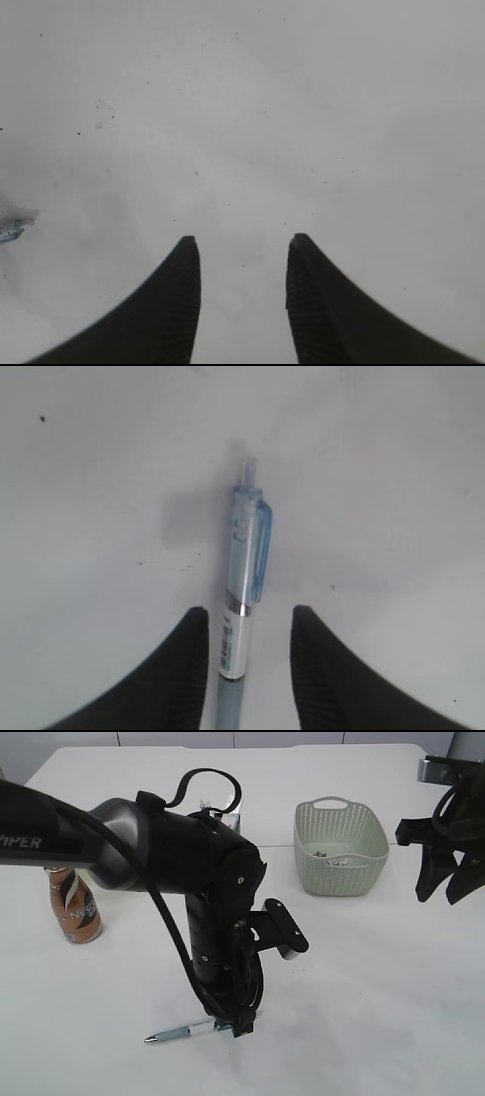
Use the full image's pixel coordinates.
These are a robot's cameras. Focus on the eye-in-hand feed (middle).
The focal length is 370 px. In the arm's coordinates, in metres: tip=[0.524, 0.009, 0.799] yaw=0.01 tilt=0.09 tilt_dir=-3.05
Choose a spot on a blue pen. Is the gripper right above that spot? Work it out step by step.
Blue pen: at (244, 586)
Where the gripper would land: (255, 588)
Offset right in the picture ≈ -0.004 m
Offset up in the picture ≈ 0.001 m
Picture right, in the arm's axes = (cos(yaw), sin(yaw)) = (cos(0.01), sin(0.01)) = (1.000, 0.010)
Picture up, in the arm's axes = (-sin(yaw), cos(yaw)) = (-0.010, 1.000)
Move = offset right × picture right + offset up × picture up = -0.004 × (1.000, 0.010) + 0.001 × (-0.010, 1.000) = (-0.004, 0.001) m
Goal = tip + move = (0.524, 0.009) + (-0.004, 0.001) = (0.520, 0.010) m
Length of the move = √((-0.004)² + 0.001²) = 0.004 m
Lined up (within 0.02 m)? 0.004 < 0.02, so yes
